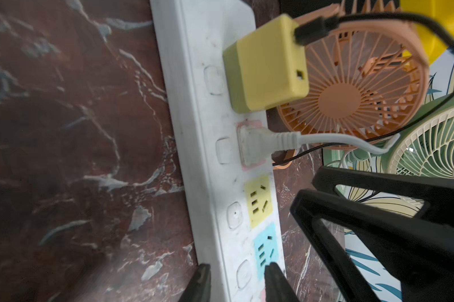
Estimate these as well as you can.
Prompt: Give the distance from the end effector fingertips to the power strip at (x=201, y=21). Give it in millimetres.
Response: 132 millimetres.

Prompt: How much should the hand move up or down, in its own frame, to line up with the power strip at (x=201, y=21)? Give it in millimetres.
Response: Up: 107 millimetres.

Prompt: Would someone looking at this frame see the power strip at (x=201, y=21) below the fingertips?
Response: No.

